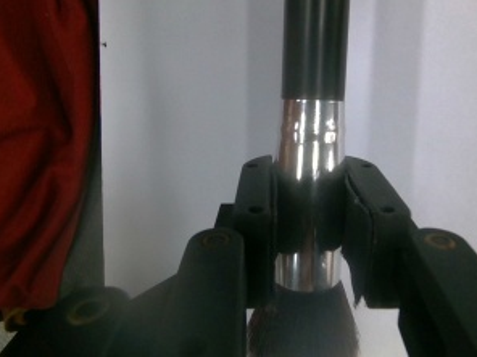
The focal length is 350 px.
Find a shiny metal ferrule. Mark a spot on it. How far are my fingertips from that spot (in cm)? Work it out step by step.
Where the fingertips would meet: at (302, 183), depth ≈ 11.2 cm
Shiny metal ferrule: at (310, 158), depth ≈ 8.0 cm
Forward = object depth - fingertip depth = 8.0 - 11.2 = -3.2 cm
Right of the fingertips ≈ -0.1 cm
Down from the fingertips ≈ -0.8 cm
Straight-line distance = √(forward² + right² + down²) = √((-3.2)² + (-0.1)² + (-0.8)²) = 3.3 cm
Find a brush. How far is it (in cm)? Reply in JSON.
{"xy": [302, 325], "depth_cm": 8.1}
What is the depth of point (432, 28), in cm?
14.5
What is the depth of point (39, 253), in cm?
24.3
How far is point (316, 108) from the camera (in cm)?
7.7
